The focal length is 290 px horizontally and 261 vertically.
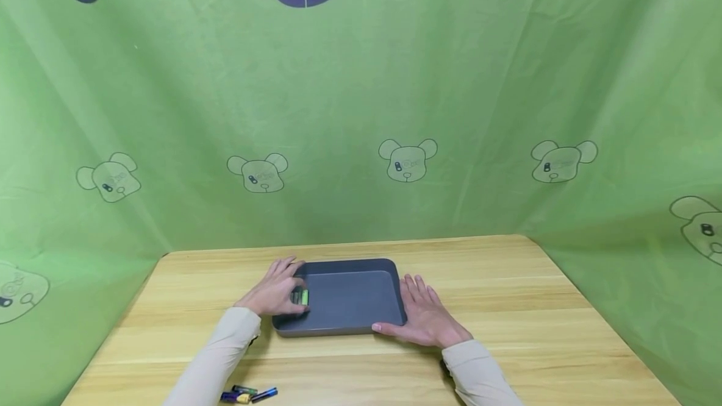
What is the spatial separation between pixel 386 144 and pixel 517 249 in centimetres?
47.2

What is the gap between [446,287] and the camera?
26.90 inches

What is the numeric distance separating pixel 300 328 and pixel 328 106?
48.9 centimetres

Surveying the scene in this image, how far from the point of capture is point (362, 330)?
1.956 ft

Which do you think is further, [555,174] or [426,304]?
[555,174]

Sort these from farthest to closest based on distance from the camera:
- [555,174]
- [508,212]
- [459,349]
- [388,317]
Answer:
[508,212], [555,174], [388,317], [459,349]

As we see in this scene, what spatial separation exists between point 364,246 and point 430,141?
365 mm

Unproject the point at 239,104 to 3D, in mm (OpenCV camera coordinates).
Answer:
(-217, -195, 504)

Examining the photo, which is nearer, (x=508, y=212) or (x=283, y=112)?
(x=283, y=112)

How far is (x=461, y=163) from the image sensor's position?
665 millimetres

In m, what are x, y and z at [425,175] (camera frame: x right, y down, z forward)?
(0.143, -0.068, 0.677)

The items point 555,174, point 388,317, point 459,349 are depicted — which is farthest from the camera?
point 555,174

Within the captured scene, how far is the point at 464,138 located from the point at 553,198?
0.943 feet

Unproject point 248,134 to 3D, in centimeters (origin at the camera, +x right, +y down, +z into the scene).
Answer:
(-21.6, -14.7, 54.7)

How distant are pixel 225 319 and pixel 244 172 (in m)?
0.315

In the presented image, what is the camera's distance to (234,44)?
1.442ft

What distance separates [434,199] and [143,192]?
0.677m

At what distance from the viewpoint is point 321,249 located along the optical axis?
799mm

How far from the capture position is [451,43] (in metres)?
0.495

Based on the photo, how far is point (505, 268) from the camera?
2.420 ft

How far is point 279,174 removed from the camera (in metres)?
0.621

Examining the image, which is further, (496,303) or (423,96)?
(496,303)

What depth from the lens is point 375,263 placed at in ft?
2.386
